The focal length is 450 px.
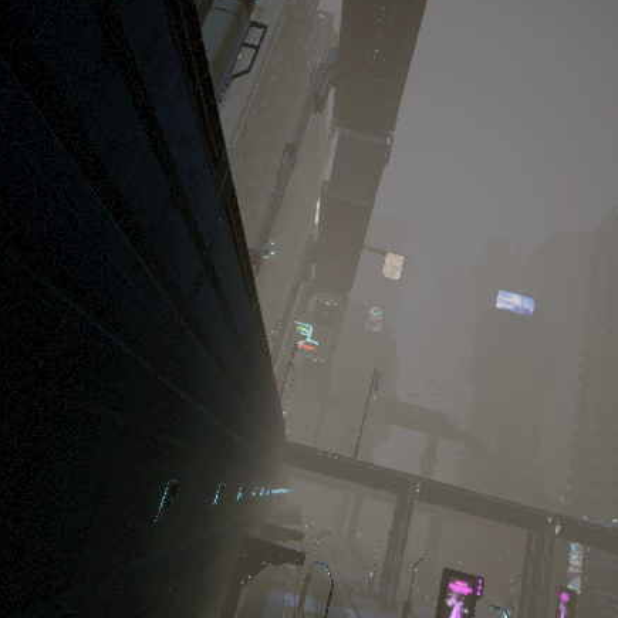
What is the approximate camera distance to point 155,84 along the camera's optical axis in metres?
4.75

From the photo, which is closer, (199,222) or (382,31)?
(199,222)

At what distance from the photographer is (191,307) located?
285 inches

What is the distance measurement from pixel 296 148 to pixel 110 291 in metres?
32.2

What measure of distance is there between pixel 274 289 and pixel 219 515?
64673mm

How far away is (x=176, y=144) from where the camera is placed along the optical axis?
18.0 ft

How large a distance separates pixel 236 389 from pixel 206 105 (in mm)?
7592

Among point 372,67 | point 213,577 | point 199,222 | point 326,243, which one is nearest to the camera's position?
point 199,222

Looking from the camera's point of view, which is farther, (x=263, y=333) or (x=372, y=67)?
(x=372, y=67)

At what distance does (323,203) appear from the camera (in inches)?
2102

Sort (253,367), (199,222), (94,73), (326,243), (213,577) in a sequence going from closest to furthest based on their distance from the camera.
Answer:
(94,73) → (199,222) → (253,367) → (213,577) → (326,243)

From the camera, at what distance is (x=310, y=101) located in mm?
36284

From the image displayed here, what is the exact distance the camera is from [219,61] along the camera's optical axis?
1401 cm

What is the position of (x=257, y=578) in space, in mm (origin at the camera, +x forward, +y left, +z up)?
(37581, 4496, -23601)

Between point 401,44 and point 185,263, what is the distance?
3667cm

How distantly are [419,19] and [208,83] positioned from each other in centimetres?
3451

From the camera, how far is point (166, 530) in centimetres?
962

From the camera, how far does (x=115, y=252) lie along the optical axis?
184 inches

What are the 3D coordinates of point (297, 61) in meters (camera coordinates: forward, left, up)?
(52.71, 1.15, 26.52)

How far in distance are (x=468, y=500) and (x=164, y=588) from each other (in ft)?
125

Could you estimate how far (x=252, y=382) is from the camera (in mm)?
14562

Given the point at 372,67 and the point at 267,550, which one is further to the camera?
the point at 372,67

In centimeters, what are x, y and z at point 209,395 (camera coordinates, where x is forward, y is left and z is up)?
(962, 211, -188)
